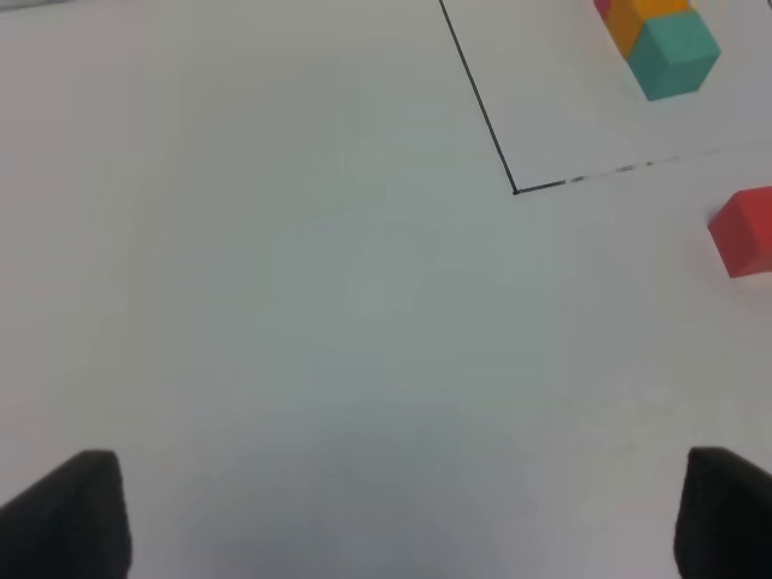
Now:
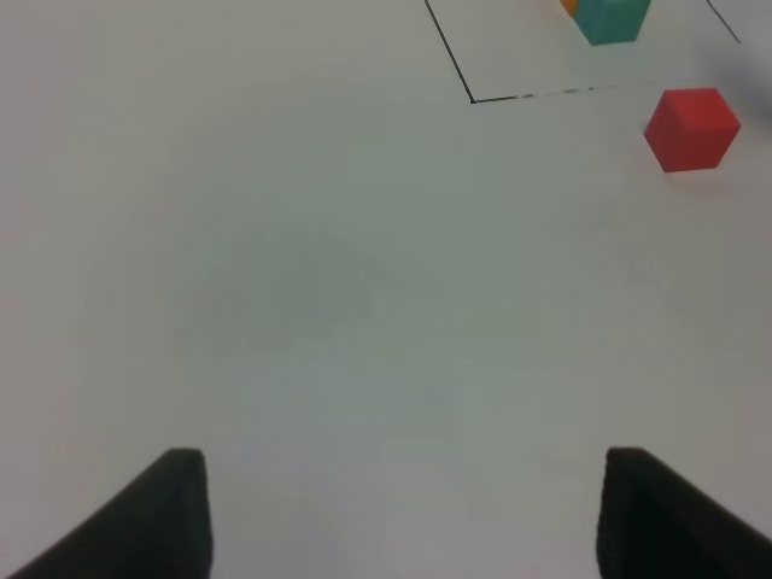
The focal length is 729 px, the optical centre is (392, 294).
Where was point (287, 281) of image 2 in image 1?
[328, 450]
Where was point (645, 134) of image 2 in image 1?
[710, 227]
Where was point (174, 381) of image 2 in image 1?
out of view
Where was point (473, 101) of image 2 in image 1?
[515, 191]
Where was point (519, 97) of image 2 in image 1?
[568, 181]
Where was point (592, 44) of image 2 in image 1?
[650, 99]
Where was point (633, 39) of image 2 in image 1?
[697, 88]
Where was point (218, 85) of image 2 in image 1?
[236, 186]
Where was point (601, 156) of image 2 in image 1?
[661, 259]
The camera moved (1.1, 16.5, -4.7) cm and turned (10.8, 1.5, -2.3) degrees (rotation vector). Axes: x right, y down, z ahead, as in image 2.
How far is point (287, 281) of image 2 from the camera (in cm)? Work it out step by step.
Match in image 1: (328, 450)
Lens distortion: small
With the camera's turn undone = (328, 450) rotated by (-10.8, -1.5, 2.3) degrees = (295, 599)
Shift in y = 599 - 281 = 318 px
Pixels from centre = 599 - 294 = 305 px
Depth = (focal length * move down - pixels from centre * move ahead) / shift = (729 * 16.5 - 305 * (-4.7)) / 318 = (12028.5 - (-1433.5)) / 318 = 13462 / 318 = 42.3 cm
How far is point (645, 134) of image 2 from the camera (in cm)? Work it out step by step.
Match in image 1: (710, 227)
Lens distortion: small
With the camera's turn undone = (710, 227) rotated by (-10.8, -1.5, 2.3) degrees = (688, 377)
Shift in y = 377 - 134 = 243 px
Pixels from centre = 377 - 294 = 83 px
Depth = (focal length * move down - pixels from centre * move ahead) / shift = (729 * 16.5 - 83 * (-4.7)) / 243 = (12028.5 - (-390.1)) / 243 = 12418.6 / 243 = 51.1 cm
